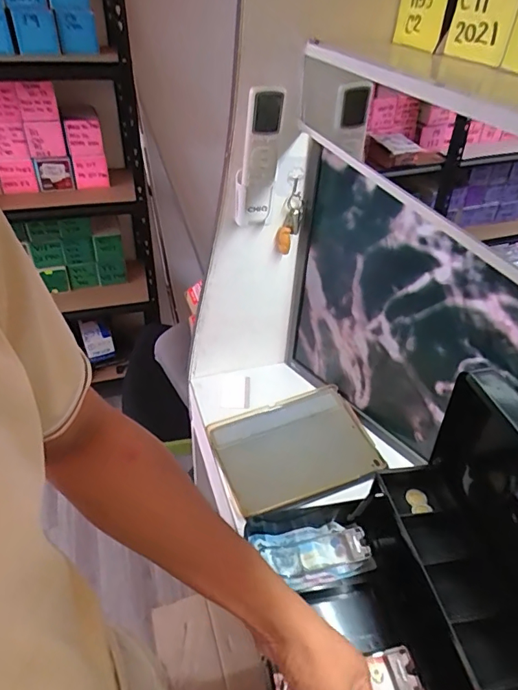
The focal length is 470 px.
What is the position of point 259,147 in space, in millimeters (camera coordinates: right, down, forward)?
(0, -245, 581)

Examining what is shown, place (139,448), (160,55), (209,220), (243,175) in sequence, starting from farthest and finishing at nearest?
(209,220) > (160,55) > (243,175) > (139,448)

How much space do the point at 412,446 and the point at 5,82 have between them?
3.765 ft

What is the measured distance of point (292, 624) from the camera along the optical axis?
0.40 m

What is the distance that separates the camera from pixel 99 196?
49.77 inches

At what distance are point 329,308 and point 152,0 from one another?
0.97 metres

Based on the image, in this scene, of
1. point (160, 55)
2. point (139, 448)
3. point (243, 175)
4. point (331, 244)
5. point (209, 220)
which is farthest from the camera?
point (209, 220)

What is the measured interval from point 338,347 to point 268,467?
225mm

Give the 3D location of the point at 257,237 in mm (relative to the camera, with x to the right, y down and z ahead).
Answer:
(-2, -160, 693)

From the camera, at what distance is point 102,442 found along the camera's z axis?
1.259ft

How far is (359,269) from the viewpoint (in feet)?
2.20

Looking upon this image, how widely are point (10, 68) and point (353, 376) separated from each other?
100.3 cm

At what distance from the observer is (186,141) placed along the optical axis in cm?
136.0

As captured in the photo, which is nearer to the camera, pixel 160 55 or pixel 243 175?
pixel 243 175

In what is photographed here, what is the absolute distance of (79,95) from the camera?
4.093 ft

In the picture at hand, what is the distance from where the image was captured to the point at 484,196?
1.84 meters

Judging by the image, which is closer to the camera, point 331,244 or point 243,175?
point 243,175

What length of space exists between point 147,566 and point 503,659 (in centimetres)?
105.4

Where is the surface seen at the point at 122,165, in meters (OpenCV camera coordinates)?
(-0.404, -0.532, 1.382)

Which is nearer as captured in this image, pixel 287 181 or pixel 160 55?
pixel 287 181

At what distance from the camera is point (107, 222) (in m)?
1.38

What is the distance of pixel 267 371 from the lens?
886 millimetres

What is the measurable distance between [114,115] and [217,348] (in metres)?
0.84
